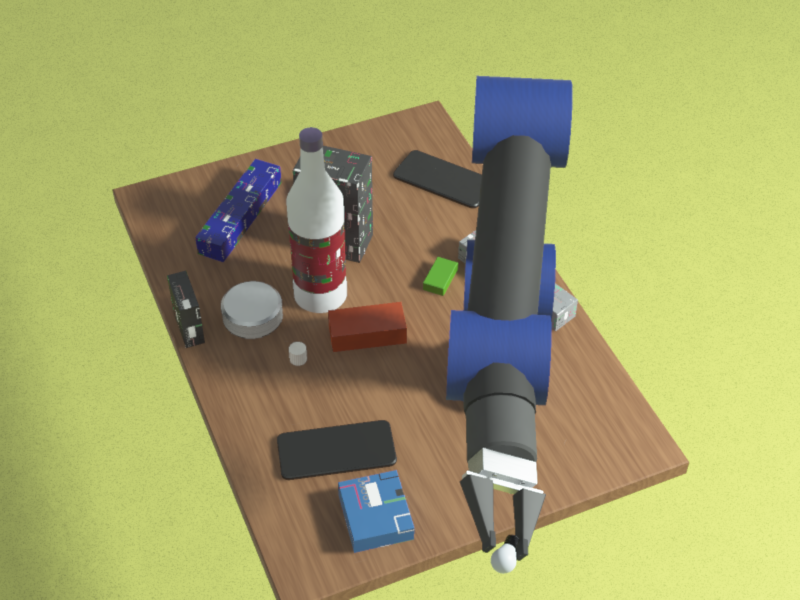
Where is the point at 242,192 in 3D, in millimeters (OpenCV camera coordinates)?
(-239, -163, 2007)

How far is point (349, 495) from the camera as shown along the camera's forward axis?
1.651 m

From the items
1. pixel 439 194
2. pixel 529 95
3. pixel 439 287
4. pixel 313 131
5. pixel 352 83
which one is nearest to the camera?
pixel 529 95

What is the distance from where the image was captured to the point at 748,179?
3.427m

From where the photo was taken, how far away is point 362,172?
185.5cm

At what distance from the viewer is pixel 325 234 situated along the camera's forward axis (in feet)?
5.836

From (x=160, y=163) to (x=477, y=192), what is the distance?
160.9 cm

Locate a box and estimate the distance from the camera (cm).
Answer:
[375,511], 163.5 cm

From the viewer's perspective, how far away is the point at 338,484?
5.454ft

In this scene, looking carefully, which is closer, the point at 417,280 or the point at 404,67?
the point at 417,280

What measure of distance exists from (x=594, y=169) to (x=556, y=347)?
5.500ft

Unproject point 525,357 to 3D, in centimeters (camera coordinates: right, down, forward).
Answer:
(13.5, 6.2, 142.0)

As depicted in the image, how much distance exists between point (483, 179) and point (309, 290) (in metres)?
0.428

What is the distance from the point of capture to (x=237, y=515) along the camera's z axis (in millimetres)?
2739

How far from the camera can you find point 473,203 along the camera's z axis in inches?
80.03

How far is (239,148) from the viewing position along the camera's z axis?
3.502 meters

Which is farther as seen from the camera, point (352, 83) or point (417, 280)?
point (352, 83)

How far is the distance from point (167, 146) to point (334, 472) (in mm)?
1984
